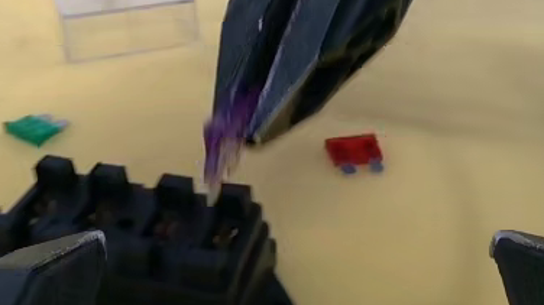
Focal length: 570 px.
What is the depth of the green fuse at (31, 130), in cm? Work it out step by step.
Actual size ≈ 2.5 cm
Opposite edges: (5, 130), (62, 130)
Apparent size = 62 − 5 = 57 px
Distance from the camera = focal length × actual size ÷ apparent size = 570 × 2.5 ÷ 57 = 25.0 cm
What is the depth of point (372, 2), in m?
0.101
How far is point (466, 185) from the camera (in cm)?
20.6
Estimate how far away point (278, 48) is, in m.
0.106
